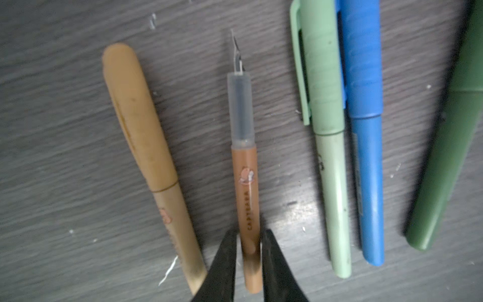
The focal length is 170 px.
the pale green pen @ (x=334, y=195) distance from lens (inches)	3
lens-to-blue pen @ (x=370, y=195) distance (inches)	3
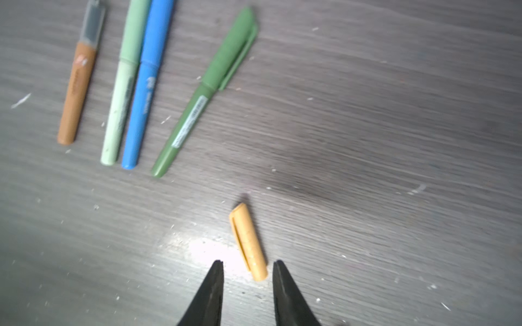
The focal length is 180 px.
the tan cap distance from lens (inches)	6
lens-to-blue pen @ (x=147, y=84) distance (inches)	6
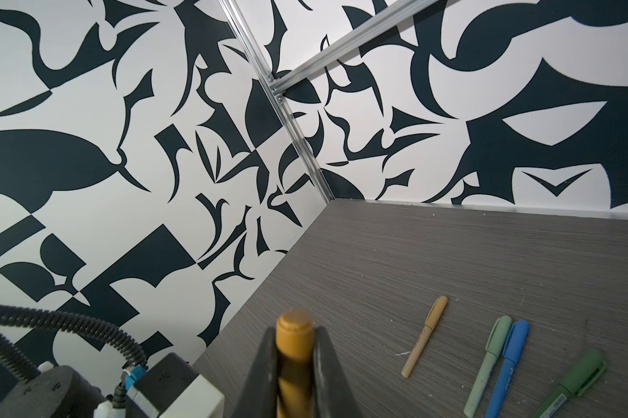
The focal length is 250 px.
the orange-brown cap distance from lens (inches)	3
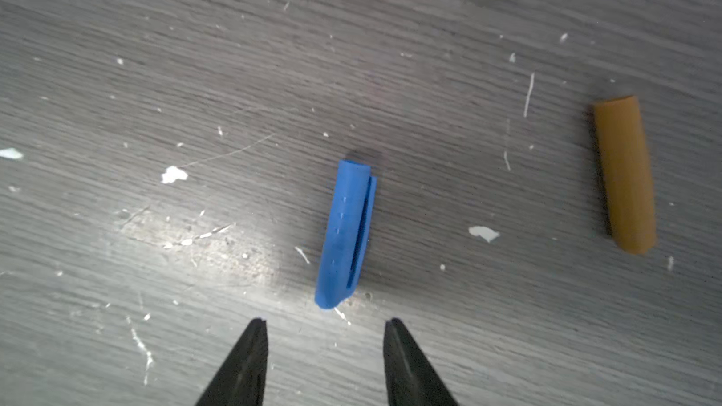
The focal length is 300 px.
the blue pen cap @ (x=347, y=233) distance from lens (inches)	5
